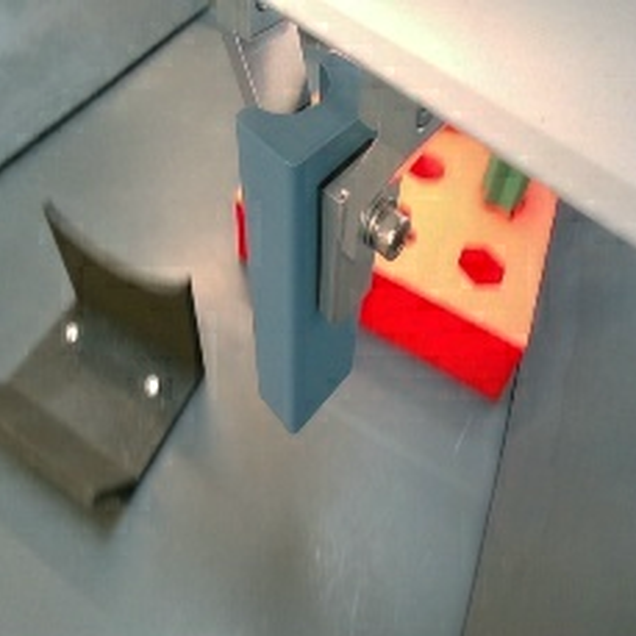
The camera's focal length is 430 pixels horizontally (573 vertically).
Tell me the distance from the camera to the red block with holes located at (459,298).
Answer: about 30.1 cm
